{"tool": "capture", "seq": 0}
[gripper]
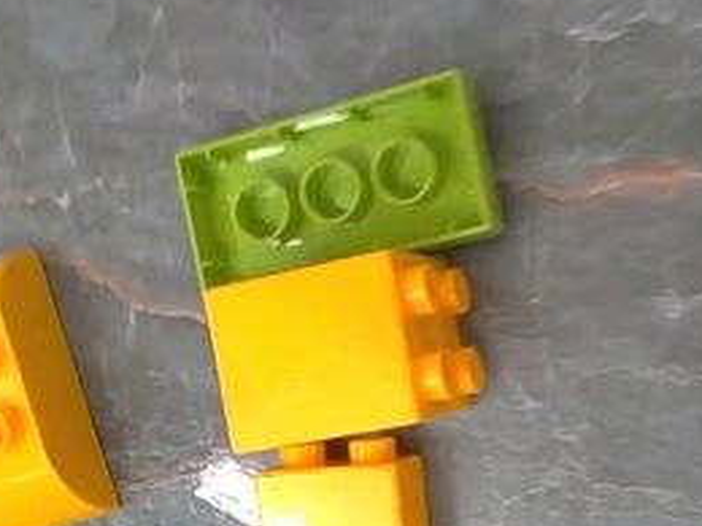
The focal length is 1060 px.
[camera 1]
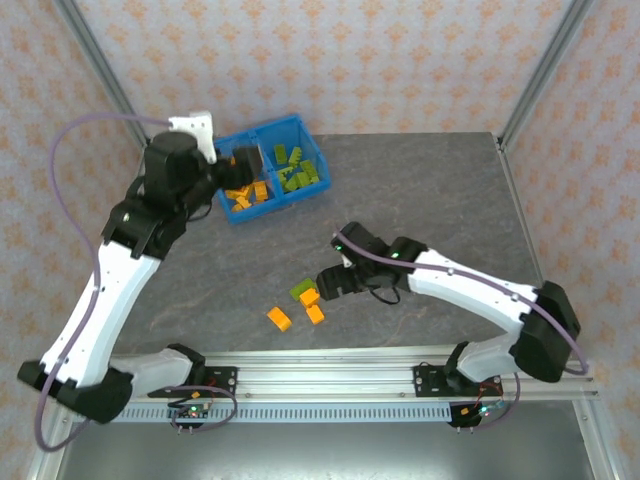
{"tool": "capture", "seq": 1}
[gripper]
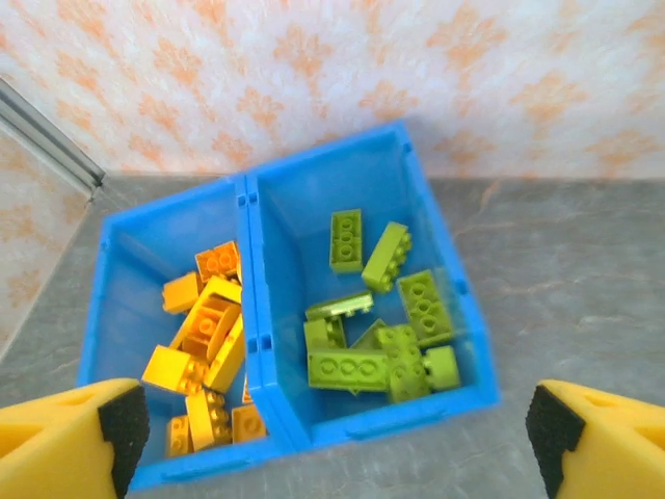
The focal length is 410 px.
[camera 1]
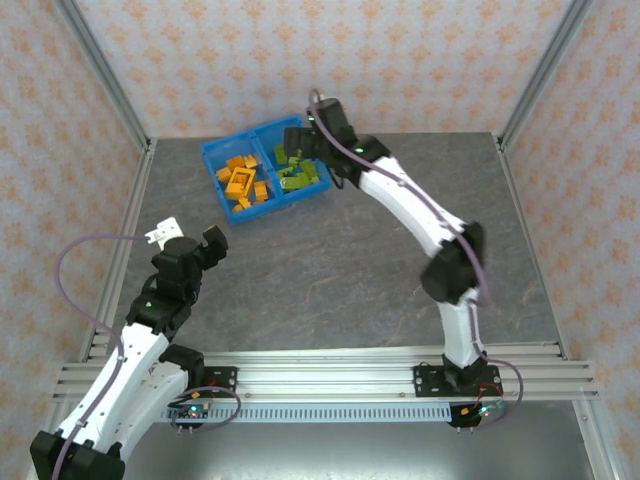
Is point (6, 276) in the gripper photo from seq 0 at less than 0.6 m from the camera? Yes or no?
Yes.
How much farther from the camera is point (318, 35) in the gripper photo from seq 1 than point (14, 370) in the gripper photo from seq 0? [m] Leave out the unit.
0.115
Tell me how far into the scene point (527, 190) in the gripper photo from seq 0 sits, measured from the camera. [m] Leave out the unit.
0.213
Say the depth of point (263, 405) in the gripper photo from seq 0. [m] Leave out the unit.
0.201
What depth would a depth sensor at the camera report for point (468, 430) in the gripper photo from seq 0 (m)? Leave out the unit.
0.216
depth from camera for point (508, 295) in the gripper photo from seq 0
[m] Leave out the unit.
0.214
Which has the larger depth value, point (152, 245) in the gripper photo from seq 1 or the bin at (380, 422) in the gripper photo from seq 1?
point (152, 245) in the gripper photo from seq 1
